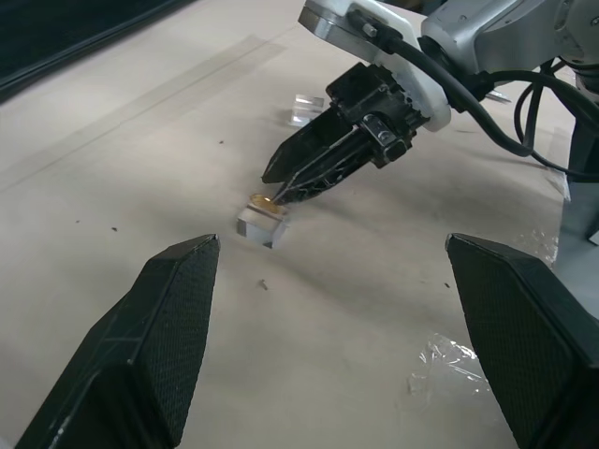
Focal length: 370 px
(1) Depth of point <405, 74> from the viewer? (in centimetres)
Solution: Roughly 20.5 cm.
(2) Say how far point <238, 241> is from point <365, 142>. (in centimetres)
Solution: Close to 11.3 cm.
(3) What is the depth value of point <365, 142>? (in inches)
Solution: Close to 8.7 in.
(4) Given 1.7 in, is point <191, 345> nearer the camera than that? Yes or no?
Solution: no
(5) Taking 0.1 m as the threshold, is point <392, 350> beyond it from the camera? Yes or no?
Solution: yes
